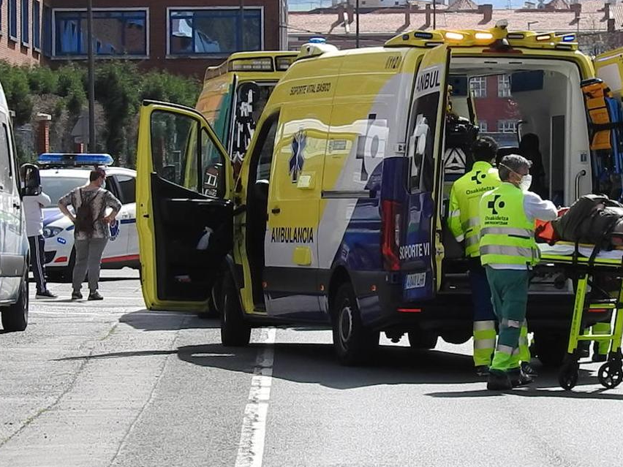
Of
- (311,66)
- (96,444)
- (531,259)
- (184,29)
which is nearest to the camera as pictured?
(96,444)

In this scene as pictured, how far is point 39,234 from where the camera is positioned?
23.8 meters

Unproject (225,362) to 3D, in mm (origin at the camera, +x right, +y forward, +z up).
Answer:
(-719, 14994, -1083)

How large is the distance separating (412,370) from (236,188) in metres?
2.97

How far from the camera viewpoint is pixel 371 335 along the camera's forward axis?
46.3 feet

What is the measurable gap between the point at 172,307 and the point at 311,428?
6.03m

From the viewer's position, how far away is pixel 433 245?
1322 cm

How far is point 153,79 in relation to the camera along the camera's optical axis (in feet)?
188

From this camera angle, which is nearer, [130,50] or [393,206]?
[393,206]

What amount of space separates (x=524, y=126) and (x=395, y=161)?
2.94m

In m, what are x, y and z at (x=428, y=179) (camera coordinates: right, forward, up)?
(0.87, 13.31, 0.40)

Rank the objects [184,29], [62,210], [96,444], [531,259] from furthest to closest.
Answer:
1. [184,29]
2. [62,210]
3. [531,259]
4. [96,444]

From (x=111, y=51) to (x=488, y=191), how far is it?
59.5 meters

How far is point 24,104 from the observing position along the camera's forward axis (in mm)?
44843

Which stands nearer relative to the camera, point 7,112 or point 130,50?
point 7,112

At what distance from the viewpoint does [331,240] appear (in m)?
14.5

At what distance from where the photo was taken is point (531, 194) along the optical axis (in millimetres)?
12983

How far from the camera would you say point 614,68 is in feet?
47.0

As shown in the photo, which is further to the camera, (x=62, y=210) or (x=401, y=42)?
(x=62, y=210)

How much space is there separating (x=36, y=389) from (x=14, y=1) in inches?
1963

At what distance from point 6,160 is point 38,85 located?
31.3m

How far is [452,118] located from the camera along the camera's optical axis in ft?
51.3

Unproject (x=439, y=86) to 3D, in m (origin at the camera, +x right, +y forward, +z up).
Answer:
(0.94, 13.12, 1.08)
